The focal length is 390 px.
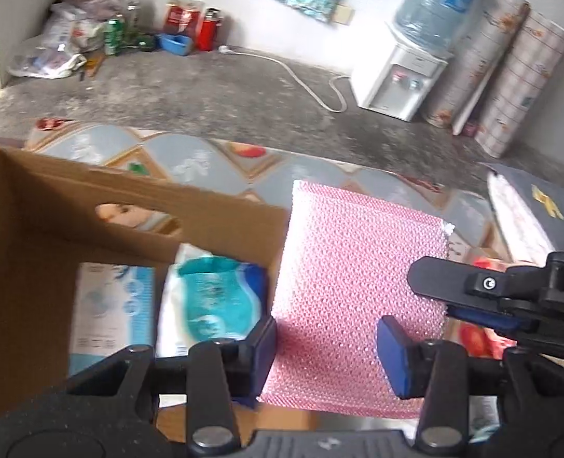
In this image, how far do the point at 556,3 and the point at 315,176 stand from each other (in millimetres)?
1790

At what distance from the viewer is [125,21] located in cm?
135.6

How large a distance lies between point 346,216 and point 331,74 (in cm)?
173.9

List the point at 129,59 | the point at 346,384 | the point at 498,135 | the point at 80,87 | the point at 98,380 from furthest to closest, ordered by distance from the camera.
the point at 498,135, the point at 129,59, the point at 80,87, the point at 346,384, the point at 98,380

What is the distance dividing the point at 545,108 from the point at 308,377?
230.9 centimetres

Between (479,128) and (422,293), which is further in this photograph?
(479,128)

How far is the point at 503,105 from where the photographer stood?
159.3 cm

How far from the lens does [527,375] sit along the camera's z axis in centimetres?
7.1

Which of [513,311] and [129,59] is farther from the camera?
[129,59]

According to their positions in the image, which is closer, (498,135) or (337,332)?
(337,332)

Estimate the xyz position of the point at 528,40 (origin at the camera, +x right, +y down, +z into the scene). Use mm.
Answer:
(1080, -865, 1328)

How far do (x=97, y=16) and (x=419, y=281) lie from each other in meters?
1.63

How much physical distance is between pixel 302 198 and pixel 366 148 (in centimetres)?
134.8

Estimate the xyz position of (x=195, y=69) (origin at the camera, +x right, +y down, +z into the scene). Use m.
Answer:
(-0.358, -0.637, 1.442)

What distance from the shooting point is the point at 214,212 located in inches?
12.46

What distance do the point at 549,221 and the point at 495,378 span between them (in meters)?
0.60

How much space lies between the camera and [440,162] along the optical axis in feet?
5.12

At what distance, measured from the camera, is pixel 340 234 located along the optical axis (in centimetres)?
16.0

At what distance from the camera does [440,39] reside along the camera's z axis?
1.34 m

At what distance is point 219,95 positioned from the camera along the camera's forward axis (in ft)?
4.52

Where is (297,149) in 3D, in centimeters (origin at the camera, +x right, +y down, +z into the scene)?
(4.9, -27.4, 131.5)

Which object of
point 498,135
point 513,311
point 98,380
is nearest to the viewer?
point 98,380

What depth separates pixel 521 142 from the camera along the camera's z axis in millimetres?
1958
